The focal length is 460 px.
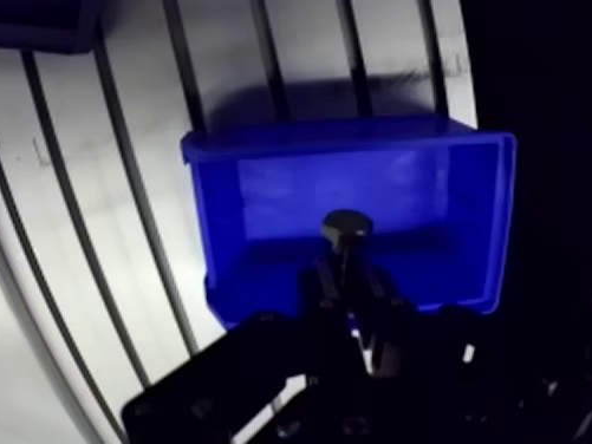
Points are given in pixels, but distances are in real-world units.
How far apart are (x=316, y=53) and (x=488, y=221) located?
0.452ft

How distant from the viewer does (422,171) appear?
28.5cm

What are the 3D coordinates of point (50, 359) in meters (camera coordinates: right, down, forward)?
(-0.202, 0.115, 0.324)

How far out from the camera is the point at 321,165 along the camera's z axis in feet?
0.916

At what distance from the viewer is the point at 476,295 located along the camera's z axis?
0.797 ft

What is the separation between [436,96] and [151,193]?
194 mm

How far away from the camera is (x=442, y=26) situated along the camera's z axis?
253 mm

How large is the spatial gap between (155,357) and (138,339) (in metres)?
0.020

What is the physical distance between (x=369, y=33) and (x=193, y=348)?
0.839 ft

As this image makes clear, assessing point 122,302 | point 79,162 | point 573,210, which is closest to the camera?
point 79,162

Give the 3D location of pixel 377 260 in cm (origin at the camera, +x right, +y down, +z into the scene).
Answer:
(5.3, 2.5, 29.0)

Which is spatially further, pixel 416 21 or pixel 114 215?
pixel 114 215

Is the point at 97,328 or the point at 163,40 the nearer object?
the point at 163,40

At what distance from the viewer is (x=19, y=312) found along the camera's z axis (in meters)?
0.301

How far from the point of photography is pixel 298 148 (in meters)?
0.214

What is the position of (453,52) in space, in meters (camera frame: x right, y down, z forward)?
(0.100, -0.106, 0.259)

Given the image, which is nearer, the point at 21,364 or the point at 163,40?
the point at 163,40

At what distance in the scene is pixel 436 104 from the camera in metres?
0.282

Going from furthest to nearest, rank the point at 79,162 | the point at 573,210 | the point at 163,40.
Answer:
the point at 573,210 > the point at 79,162 > the point at 163,40

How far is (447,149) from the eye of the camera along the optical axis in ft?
0.913

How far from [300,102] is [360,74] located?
0.139 feet

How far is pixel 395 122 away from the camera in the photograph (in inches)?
9.75

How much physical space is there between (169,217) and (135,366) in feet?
0.450
